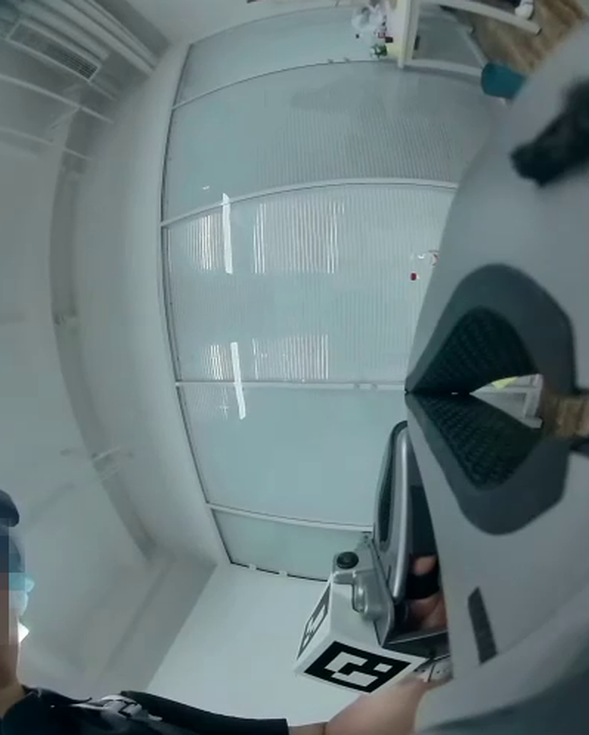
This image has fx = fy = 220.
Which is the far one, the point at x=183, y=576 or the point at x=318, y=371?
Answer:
point at x=183, y=576
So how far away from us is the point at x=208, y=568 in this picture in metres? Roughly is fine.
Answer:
2.0
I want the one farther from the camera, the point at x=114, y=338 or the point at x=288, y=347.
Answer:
point at x=114, y=338
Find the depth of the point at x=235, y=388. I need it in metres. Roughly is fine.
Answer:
1.4
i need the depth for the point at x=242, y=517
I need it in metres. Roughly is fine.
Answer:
1.7
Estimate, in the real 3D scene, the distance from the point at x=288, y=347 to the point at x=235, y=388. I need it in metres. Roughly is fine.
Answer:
0.5
